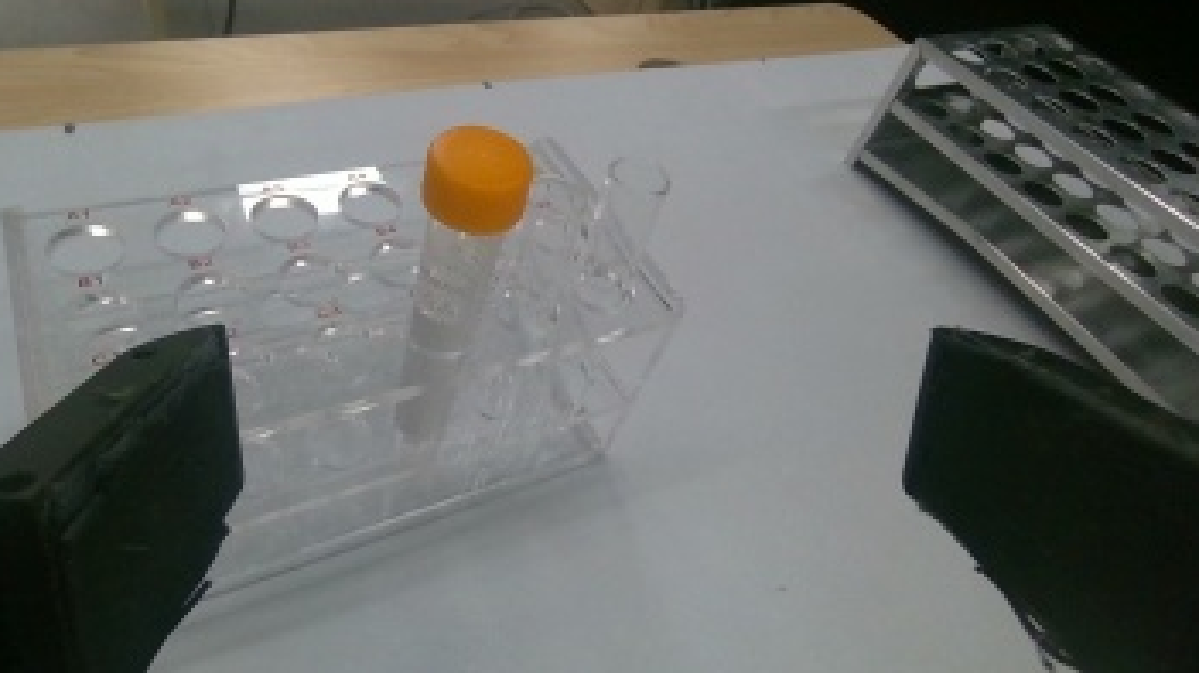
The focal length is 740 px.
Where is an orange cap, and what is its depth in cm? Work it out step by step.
Pixel: (476, 162)
Edges: (425, 181), (531, 181)
Size in the image = 531 − 425 = 106 px
Actual size ≈ 2.0 cm
Distance from the camera = focal length × actual size / size in the image = 740 × 2.0 / 106 = 14.0 cm
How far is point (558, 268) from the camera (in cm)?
20.2
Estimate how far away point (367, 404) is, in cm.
16.7
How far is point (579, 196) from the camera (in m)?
0.222
